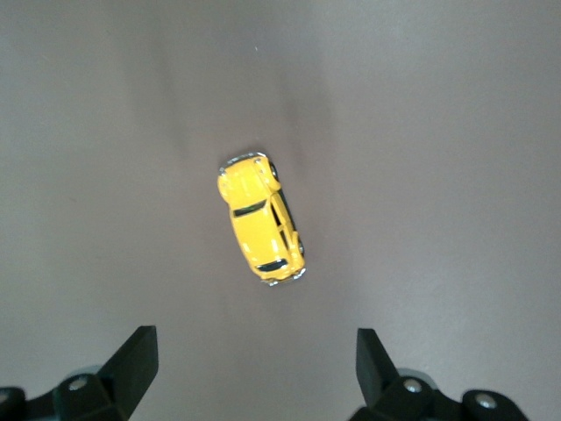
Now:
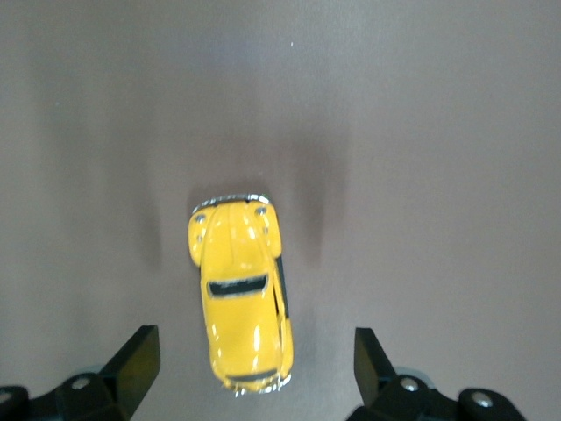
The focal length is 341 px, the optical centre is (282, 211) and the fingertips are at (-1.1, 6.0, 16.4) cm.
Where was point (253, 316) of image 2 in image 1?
[262, 225]
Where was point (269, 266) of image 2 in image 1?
[268, 194]
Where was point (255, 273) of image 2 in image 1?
[258, 200]
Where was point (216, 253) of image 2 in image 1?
[236, 193]
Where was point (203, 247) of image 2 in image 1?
[228, 191]
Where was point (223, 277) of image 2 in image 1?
[241, 206]
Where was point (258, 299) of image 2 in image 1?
[262, 214]
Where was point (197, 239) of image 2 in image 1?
[224, 186]
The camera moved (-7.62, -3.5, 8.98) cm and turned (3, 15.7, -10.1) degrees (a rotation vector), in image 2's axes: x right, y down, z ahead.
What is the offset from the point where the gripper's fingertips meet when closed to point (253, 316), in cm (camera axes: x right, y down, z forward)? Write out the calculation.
In image 1: (262, 225)
Lens distortion: small
Without the rotation = (262, 225) rotated by (-3, -15.7, 10.1) degrees = (160, 232)
Disparity in x = 160 − 253 = -93 px
Pixels from centre = 160 − 282 = -122 px
Depth = (focal length × move right − pixels from centre × move ahead) / disparity = (341 × (-7.62) − (-122) × 8.98) / (-93) = (-2598.42 − (-1095.56)) / (-93) = -1502.86 / (-93) = 16.2 cm
Right of the camera = (x − centre x) × depth / focal length = (253 − 282) × 16.2 / 341 = -1.4 cm
Down from the camera = (y − centre y) × depth / focal length = (316 − 211) × 16.2 / 341 = 5.0 cm
From the fingertips = (right, down, depth) − fingertips = (-1.4, 5.0, 16.2) − (-1.1, 6.0, 16.4) = (-0.3, -1.0, -0.2) cm
If I closed now, would that point be between the fingertips? maybe
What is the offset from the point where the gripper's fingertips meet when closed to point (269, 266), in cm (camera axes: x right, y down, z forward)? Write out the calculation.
In image 1: (268, 194)
Lens distortion: small
Without the rotation = (268, 194) rotated by (-3, -15.7, 10.1) degrees = (173, 201)
Disparity in x = 173 − 269 = -96 px
Pixels from centre = 173 − 282 = -109 px
Depth = (focal length × move right − pixels from centre × move ahead) / disparity = (341 × (-7.62) − (-109) × 8.98) / (-96) = (-2598.42 − (-978.82)) / (-96) = -1619.6 / (-96) = 16.9 cm
Right of the camera = (x − centre x) × depth / focal length = (269 − 282) × 16.9 / 341 = -0.6 cm
Down from the camera = (y − centre y) × depth / focal length = (266 − 211) × 16.9 / 341 = 2.7 cm
From the fingertips = (right, down, depth) − fingertips = (-0.6, 2.7, 16.9) − (-1.1, 6.0, 16.4) = (0.5, -3.3, 0.5) cm
If I closed now, would that point be between the fingertips? no
